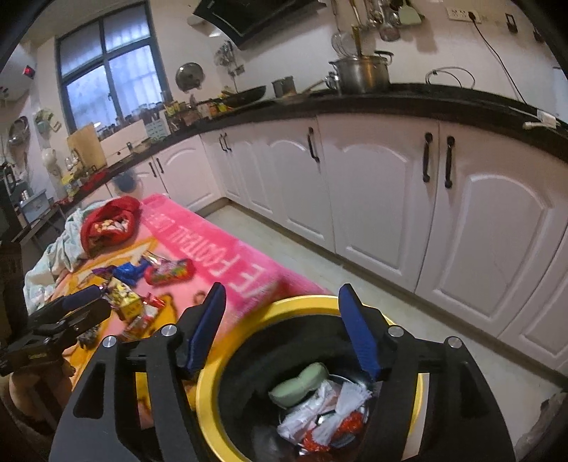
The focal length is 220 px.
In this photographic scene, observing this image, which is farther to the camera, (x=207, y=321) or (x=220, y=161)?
(x=220, y=161)

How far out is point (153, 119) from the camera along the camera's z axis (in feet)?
5.38

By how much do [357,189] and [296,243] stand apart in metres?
0.63

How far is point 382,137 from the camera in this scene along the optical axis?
1.596 ft

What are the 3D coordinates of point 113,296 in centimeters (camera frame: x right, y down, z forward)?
(-31.7, 11.9, 30.3)

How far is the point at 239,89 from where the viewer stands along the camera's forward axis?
1702 millimetres

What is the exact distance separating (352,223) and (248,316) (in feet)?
1.95

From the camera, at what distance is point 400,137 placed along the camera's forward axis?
446 mm

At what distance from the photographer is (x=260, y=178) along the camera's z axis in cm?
114.3

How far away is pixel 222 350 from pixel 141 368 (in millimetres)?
227

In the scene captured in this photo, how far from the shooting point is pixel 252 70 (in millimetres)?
1428

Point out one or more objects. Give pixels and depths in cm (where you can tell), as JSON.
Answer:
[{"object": "red cloth bag", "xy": [110, 224], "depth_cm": 45.3}, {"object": "black counter", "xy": [426, 99], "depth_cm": 32.3}, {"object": "pale cloth", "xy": [60, 256]}, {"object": "yellow-rimmed black bin", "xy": [209, 408], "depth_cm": 19.1}]

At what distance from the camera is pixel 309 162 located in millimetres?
774

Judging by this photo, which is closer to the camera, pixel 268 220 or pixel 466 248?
pixel 466 248

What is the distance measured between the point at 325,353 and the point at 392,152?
0.50 meters

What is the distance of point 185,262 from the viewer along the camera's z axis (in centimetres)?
32.0

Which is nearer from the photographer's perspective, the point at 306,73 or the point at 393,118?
the point at 393,118

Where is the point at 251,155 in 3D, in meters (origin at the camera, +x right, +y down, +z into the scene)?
(-0.162, -0.408, 1.083)
